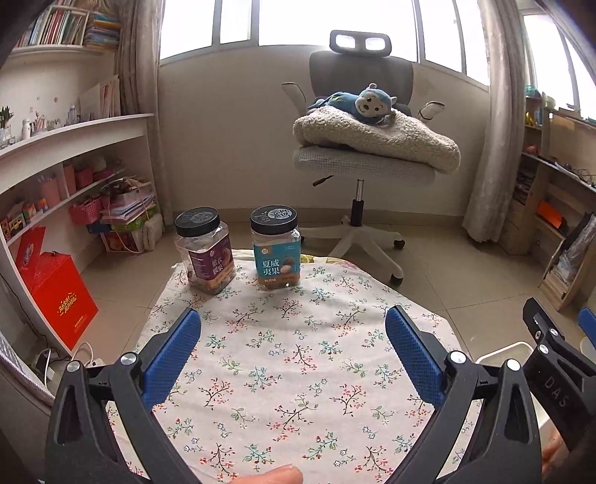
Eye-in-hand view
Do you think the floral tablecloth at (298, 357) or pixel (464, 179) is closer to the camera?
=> floral tablecloth at (298, 357)
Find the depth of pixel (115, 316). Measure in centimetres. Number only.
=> 70.3
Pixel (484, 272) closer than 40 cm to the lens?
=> no
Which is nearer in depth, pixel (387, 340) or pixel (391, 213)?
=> pixel (387, 340)
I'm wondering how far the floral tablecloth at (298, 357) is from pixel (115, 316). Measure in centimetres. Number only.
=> 82.6
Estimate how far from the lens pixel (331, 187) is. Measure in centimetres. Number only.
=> 128.5
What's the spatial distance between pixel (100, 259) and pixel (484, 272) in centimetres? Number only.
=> 222.9
